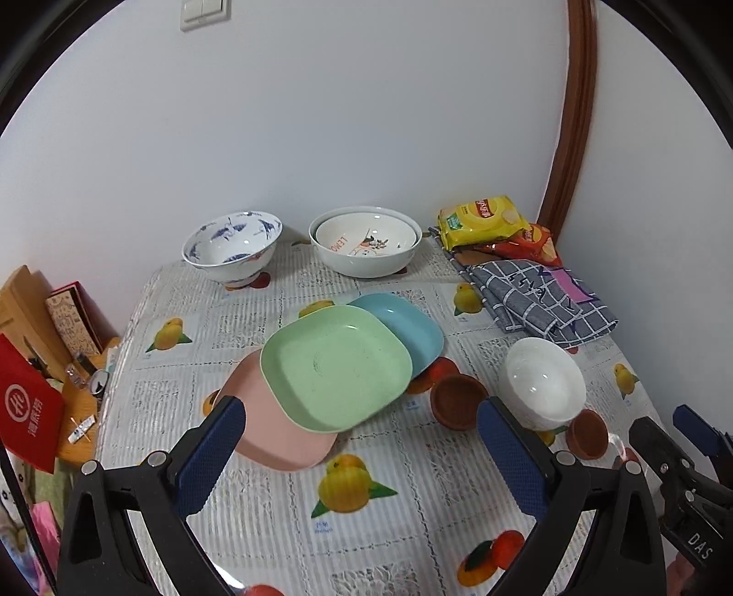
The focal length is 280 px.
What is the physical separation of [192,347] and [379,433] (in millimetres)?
289

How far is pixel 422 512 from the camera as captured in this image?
9.04 inches

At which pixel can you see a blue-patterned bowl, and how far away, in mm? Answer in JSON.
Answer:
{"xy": [232, 250], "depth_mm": 495}

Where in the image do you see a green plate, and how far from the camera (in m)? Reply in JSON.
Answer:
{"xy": [337, 367], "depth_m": 0.312}

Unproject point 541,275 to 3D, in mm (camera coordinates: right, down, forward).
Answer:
(333, -81, 443)

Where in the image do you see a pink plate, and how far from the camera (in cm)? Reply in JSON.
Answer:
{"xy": [275, 436], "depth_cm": 28.1}

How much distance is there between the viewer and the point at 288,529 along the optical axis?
0.691ft

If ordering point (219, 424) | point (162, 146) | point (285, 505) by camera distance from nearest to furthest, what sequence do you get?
point (219, 424), point (285, 505), point (162, 146)

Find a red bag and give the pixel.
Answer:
(28,408)

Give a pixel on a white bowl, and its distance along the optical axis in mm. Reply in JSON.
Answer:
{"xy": [545, 383], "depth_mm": 313}

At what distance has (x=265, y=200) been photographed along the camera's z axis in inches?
19.52

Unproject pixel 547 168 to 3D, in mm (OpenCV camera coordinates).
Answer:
(488, -397, 547)

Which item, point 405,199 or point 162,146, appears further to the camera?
point 405,199

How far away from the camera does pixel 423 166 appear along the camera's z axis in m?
0.52

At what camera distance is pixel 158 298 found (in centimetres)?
43.0

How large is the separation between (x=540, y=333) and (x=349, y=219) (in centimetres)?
40.3

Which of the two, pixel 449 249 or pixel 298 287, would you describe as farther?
pixel 449 249

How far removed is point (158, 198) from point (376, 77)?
0.48 metres

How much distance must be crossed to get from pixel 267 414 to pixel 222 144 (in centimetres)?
46.3

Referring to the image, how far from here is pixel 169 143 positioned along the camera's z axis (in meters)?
0.36

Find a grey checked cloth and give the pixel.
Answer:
(545, 300)

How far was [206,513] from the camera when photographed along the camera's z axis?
20.9 cm

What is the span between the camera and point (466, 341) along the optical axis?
389mm
